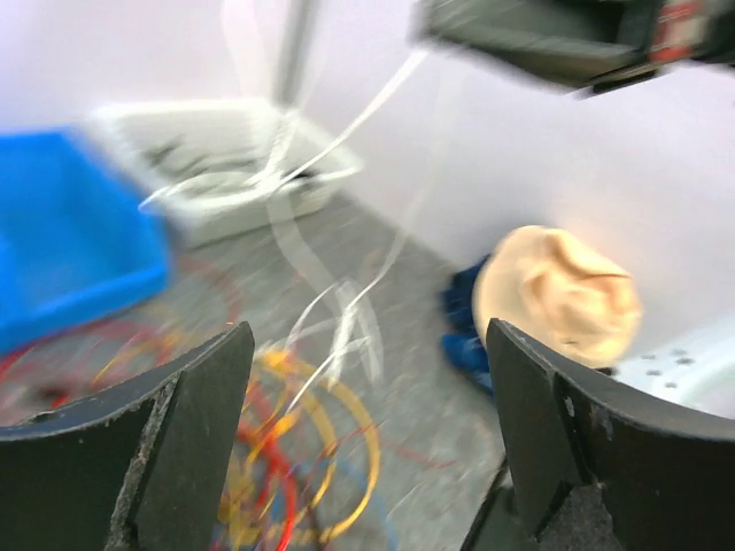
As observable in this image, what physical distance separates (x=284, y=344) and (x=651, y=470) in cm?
53.0

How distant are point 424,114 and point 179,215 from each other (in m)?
0.458

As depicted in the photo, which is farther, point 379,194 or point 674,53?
point 379,194

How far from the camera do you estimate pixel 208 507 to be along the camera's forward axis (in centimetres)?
10.8

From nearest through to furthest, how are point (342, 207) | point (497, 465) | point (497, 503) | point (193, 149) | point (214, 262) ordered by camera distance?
1. point (497, 503)
2. point (497, 465)
3. point (214, 262)
4. point (193, 149)
5. point (342, 207)

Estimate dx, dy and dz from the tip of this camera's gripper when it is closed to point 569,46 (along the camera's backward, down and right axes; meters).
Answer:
(-0.019, -0.106, 0.076)

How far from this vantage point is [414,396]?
1.869 ft

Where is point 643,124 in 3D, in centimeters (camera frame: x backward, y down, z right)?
(-62.7, -21.5, 38.0)

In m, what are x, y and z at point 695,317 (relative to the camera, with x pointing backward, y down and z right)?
(-0.687, 0.062, 0.497)

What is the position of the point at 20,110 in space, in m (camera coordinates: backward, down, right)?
(-0.569, -0.213, -0.453)

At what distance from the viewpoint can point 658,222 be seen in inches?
26.08

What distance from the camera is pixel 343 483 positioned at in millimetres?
452

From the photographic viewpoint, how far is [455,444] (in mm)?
534

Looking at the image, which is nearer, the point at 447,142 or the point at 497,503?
the point at 497,503

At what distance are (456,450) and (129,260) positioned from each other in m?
0.449

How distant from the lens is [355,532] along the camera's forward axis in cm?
42.1

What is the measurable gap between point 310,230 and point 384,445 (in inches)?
15.83

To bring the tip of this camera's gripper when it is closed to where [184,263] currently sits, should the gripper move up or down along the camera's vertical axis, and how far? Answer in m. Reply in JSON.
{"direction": "up", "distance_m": 0.038}

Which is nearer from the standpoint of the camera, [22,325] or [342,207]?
[22,325]

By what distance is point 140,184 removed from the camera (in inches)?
21.73

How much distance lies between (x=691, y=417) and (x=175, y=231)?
613 mm

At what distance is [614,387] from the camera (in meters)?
0.090

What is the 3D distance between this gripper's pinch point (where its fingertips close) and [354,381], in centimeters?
42.3

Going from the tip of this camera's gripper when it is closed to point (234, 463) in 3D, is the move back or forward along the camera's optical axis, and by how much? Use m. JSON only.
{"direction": "forward", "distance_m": 0.276}

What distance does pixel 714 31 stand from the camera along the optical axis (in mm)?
187

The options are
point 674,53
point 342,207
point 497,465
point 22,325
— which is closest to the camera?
point 674,53
